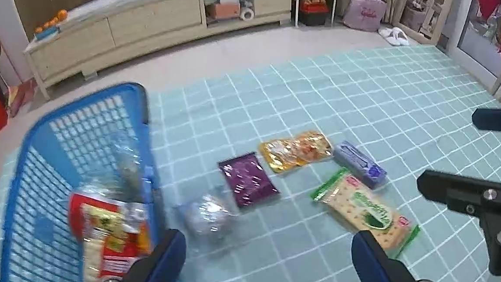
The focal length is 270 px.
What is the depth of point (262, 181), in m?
0.338
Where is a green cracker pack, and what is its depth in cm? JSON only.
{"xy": [367, 212], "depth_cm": 30.0}
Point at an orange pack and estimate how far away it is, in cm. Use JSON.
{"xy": [296, 149], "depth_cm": 36.9}
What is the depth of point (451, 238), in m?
0.283
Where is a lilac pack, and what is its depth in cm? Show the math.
Location: (361, 164)
Edge pixels: (335, 145), (385, 183)
Size in pixels = √((385 - 335)² + (183 - 145)²) = 63 px
True size ≈ 8.6 cm
Depth = focal length · true size / size in pixels = 270 · 8.6 / 63 = 36.9 cm
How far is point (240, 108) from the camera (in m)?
0.439
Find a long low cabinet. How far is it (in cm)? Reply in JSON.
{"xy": [158, 21], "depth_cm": 128.9}
